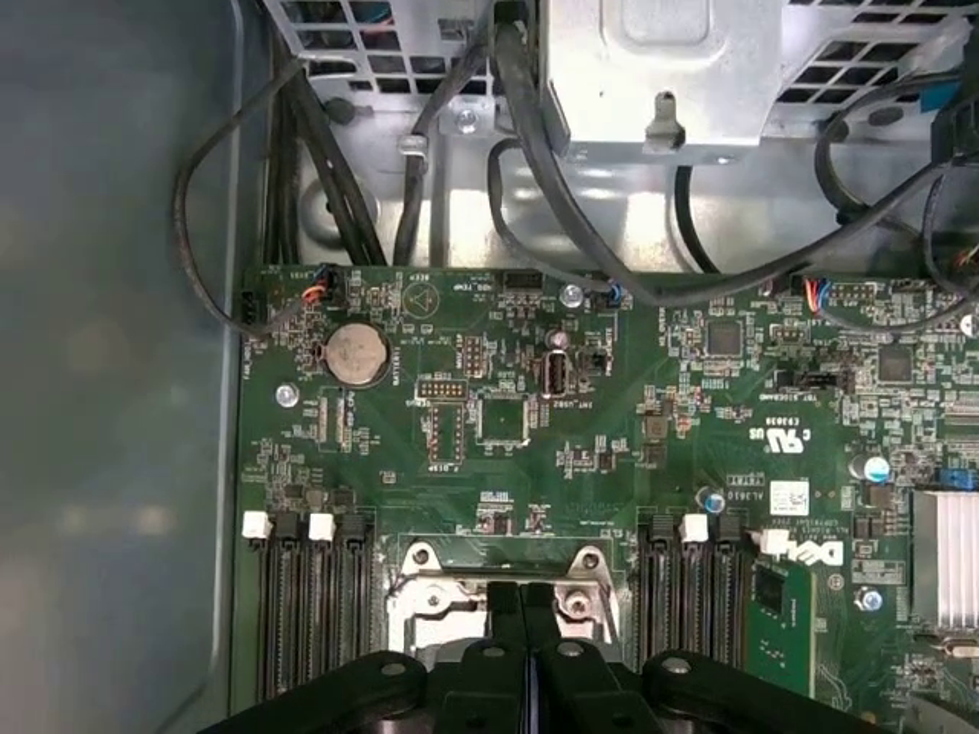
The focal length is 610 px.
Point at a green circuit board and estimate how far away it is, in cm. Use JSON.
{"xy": [528, 424], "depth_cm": 20.2}
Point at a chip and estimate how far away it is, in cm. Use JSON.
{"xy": [722, 332], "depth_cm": 20.3}
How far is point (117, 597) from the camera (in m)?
0.143
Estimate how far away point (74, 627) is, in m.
0.128
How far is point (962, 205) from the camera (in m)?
0.214
